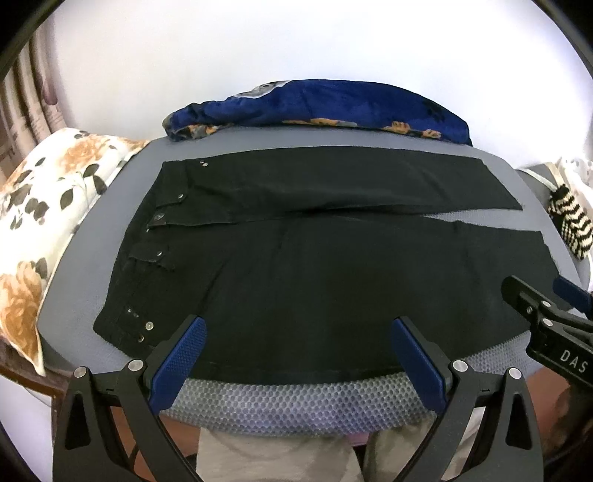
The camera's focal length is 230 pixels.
Need depth of pixel (414, 137) from the camera. A rough figure will do.
Answer:
472 mm
What depth does the camera see pixel (407, 270) at? A rough figure will do.
Answer:
245 mm
Does the camera see pixel (154, 244) from a shorter distance than the blue patterned blanket located at (315, 107)? True or false?
Answer:
True
If I drew a straight line from the blue patterned blanket located at (315, 107) to pixel (407, 270), how long would it be? A rough figure will do.
Answer:
401 mm
Say the depth of pixel (255, 265). A rough figure will do.
Answer:
250 mm
Calculate the distance from pixel (248, 402) to pixel (414, 137). A rough figure will do.
Answer:
624 mm
Which is at a greater distance from the camera, pixel (466, 168) or pixel (248, 402)?
Answer:
Pixel (466, 168)
what is distance of pixel (287, 212) to the camera
A rough figure will do.
Answer:
285 mm
